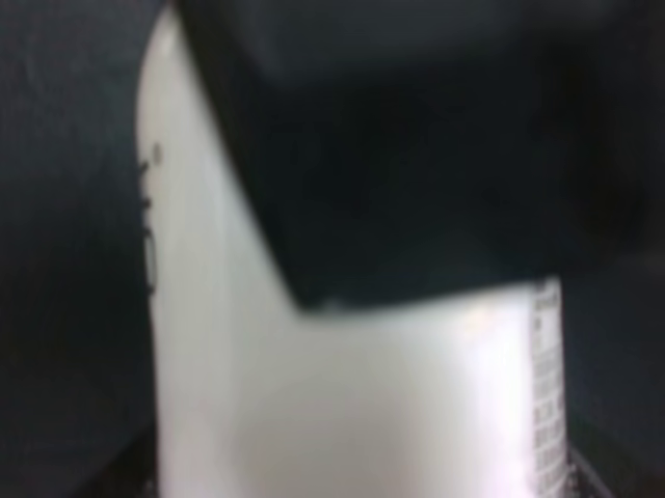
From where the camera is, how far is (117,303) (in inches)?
12.73

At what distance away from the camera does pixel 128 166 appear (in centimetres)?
34.1

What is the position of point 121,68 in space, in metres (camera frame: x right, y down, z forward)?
(-0.118, -0.100, 0.353)

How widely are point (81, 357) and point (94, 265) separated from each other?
0.153 ft

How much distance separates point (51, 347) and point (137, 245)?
6.4cm

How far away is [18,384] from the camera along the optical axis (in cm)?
30.7

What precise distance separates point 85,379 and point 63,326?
0.094 ft

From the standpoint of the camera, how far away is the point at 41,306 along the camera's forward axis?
12.47 inches

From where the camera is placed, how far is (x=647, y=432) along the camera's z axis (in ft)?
1.174

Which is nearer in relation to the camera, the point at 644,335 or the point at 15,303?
the point at 15,303

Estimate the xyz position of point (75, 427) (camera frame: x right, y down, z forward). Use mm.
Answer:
(-125, 86, 308)

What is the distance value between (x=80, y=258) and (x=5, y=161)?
6.5 centimetres

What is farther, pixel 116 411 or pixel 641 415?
pixel 641 415

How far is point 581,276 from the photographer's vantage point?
14.66 inches

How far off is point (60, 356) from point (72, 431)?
3.6cm

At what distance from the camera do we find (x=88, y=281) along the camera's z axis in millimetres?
323

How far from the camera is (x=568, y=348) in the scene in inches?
14.19

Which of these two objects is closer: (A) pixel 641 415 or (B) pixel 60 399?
(B) pixel 60 399

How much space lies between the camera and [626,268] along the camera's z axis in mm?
379

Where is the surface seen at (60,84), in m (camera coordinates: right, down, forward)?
(-0.148, -0.090, 0.345)

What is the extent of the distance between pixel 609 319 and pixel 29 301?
314 mm
